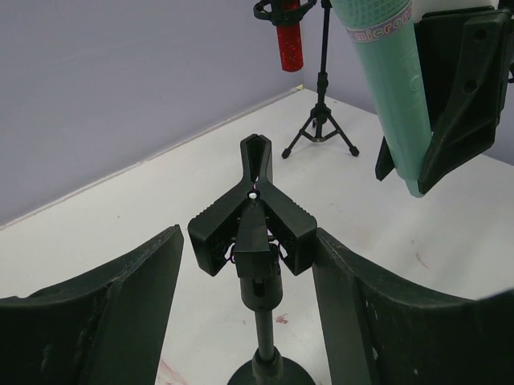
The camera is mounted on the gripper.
Q1. How far past the fingertips, in the pointing direction, is the mint-green microphone, in mm? Just the number.
A1. 101

Q2. Is the gripper lined up with the mint-green microphone to within 51 millimetres? Return a boolean.
A2. false

